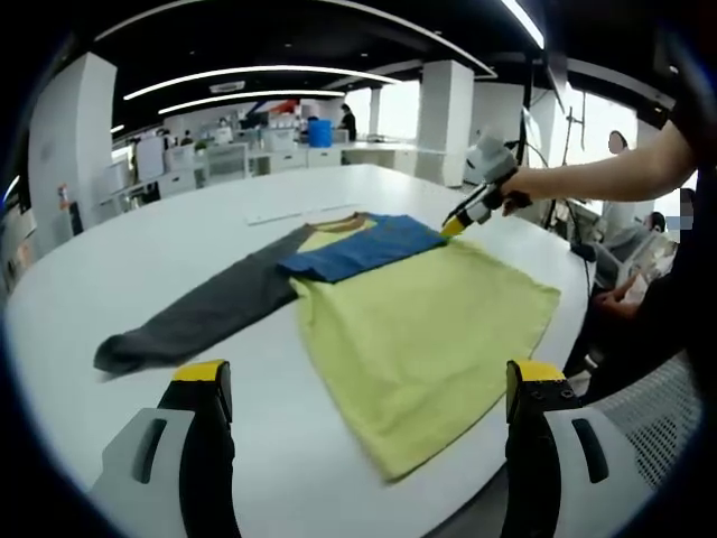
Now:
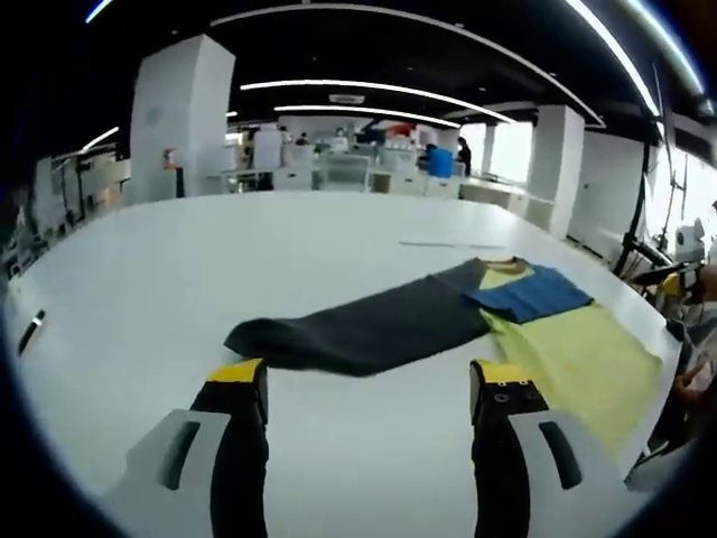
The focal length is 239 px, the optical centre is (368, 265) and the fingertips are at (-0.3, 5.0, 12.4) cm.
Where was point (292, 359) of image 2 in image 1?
[134, 363]
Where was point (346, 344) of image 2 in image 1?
[171, 339]
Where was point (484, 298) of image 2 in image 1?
[296, 263]
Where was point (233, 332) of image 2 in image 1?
[97, 353]
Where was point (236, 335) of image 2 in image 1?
[100, 356]
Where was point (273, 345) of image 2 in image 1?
[122, 356]
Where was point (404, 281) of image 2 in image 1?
[227, 266]
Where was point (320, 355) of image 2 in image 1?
[152, 354]
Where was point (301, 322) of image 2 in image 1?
[141, 329]
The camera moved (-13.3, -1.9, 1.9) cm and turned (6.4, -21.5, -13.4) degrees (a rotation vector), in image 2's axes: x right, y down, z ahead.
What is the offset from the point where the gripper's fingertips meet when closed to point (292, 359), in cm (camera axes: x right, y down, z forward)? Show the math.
Match in image 1: (134, 363)
Lens distortion: too large to triangulate
Depth ≈ 21.6 cm
Right of the camera ≈ -7.6 cm
Down from the camera ≈ 9.4 cm
Offset = (right, down, depth) - fingertips = (-7.6, 9.4, 21.6) - (-0.3, 5.0, 12.4) = (-7.3, 4.4, 9.2) cm
Between the fingers? no
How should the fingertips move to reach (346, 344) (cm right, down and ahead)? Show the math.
Match in image 1: (171, 339)
Lens distortion: too large to triangulate
Depth ≈ 23.9 cm
Right of the camera ≈ -2.3 cm
Down from the camera ≈ 8.3 cm
Offset = (right, down, depth) - fingertips = (-2.3, 8.3, 23.9) - (-0.3, 5.0, 12.4) = (-2.0, 3.3, 11.5) cm
Between the fingers? no
